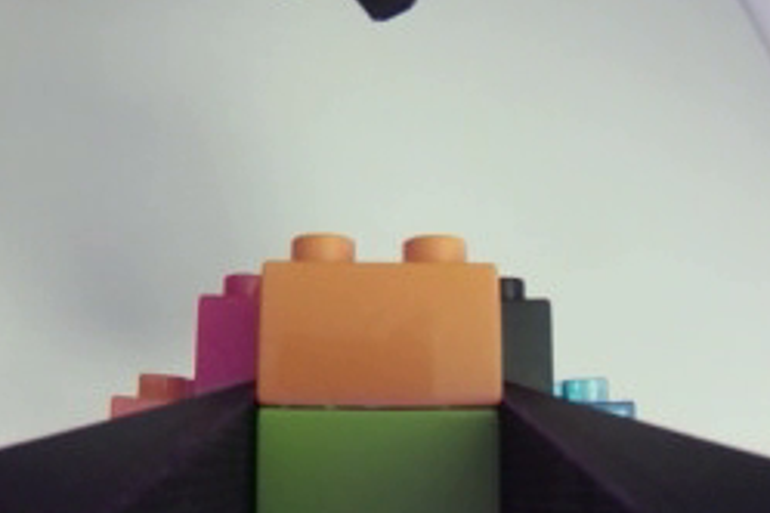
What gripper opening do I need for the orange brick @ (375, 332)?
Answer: ~1.9 cm.
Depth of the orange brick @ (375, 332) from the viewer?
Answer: ~9.2 cm.
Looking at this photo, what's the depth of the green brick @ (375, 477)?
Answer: ~8.8 cm.
